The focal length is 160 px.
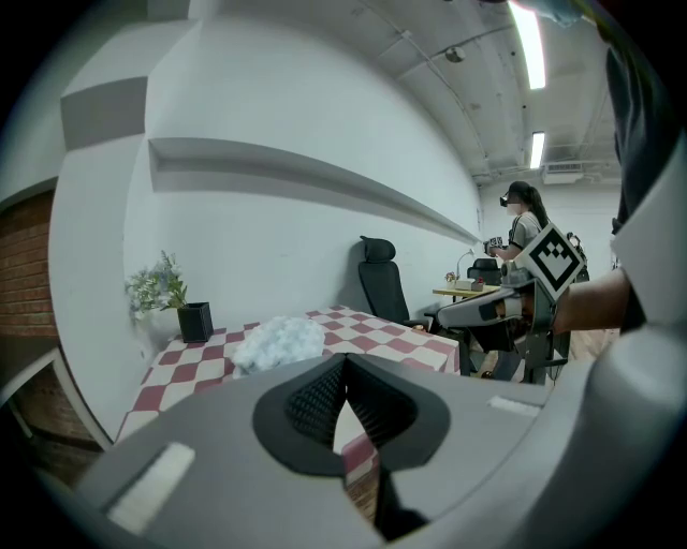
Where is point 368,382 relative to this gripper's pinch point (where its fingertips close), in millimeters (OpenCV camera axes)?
(6, 5, -33)

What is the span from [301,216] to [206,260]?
1.587 ft

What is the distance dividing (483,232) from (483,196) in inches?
39.00

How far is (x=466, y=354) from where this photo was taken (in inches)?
31.57

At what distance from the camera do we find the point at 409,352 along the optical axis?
399 mm

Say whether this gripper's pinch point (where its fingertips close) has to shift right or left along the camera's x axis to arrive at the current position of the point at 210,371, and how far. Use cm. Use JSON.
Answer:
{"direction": "left", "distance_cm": 32.2}

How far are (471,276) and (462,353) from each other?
167.5 cm

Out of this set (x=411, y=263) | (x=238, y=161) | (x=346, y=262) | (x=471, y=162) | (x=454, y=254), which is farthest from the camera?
(x=471, y=162)

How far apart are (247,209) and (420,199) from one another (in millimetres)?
1270

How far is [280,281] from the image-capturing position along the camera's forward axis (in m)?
0.747

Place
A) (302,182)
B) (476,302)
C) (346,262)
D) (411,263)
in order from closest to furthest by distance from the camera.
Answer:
(476,302), (302,182), (346,262), (411,263)

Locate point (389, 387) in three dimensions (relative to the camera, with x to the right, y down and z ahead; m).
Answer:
(0.022, 0.052, 0.064)

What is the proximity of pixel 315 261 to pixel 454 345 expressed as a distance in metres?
0.714

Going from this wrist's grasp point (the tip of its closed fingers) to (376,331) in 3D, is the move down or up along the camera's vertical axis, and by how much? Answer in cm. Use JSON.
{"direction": "down", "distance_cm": 15.0}

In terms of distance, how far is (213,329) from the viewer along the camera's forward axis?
1.620 feet

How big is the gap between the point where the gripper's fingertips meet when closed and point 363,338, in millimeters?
424

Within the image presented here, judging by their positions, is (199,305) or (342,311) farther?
(342,311)

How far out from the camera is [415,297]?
1507 mm

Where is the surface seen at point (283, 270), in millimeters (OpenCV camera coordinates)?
(-279, -17, 754)

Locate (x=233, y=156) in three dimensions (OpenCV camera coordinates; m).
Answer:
(-0.463, -0.507, 0.524)

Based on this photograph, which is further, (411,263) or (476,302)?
(411,263)

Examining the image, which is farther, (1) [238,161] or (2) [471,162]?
(2) [471,162]

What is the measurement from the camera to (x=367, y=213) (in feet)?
3.510

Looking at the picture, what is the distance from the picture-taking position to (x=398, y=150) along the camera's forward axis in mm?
1037

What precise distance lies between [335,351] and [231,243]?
0.596 meters

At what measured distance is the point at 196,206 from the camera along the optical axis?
19.95 inches

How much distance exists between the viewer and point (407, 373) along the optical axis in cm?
7.2
